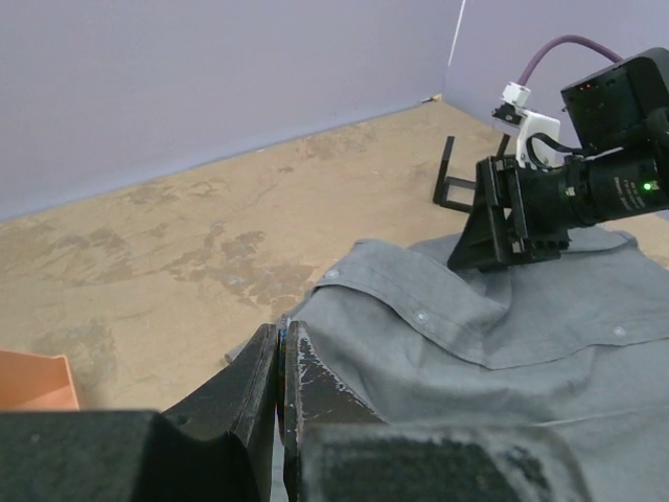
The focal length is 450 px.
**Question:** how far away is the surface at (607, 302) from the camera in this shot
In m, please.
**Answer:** 0.507

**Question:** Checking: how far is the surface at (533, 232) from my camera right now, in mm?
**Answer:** 419

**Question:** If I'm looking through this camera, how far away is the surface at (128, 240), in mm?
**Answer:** 533

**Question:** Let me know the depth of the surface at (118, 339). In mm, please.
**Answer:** 428

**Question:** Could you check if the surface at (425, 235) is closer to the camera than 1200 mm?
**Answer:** Yes.

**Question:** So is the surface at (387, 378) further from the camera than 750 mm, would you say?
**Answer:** No.

